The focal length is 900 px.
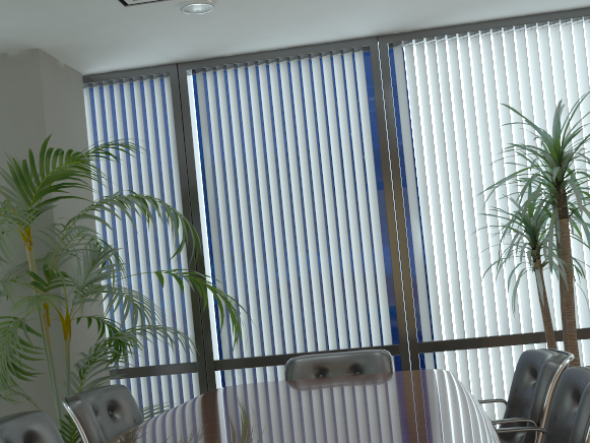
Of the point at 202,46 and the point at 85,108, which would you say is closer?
the point at 202,46

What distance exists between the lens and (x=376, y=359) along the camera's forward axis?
5.24 meters

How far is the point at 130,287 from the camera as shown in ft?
22.8

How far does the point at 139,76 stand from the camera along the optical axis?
687cm

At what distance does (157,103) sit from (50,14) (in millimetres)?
1608

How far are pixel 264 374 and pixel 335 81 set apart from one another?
2.27m

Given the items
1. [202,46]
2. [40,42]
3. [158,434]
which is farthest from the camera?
[202,46]

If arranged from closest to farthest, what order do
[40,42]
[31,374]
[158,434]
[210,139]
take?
[158,434], [31,374], [40,42], [210,139]

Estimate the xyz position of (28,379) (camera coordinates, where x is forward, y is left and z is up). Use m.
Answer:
(5.45, 1.63, -0.97)

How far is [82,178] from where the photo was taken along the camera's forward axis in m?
6.62

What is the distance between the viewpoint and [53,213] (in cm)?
600

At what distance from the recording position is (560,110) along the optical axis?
5.50m

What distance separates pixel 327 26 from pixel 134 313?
8.67ft

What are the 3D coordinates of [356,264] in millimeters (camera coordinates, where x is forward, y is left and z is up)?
(6667, -461, -323)

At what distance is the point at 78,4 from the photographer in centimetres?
530

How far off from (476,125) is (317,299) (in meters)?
1.73

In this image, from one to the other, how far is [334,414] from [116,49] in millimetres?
3635

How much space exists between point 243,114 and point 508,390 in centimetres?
285

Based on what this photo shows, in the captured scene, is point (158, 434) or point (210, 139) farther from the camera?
point (210, 139)

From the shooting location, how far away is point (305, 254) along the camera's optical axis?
6.70m

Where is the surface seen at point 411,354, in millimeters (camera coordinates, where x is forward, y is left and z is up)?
(6460, -846, -961)

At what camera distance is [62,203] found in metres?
6.18

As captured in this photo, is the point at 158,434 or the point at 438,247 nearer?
the point at 158,434
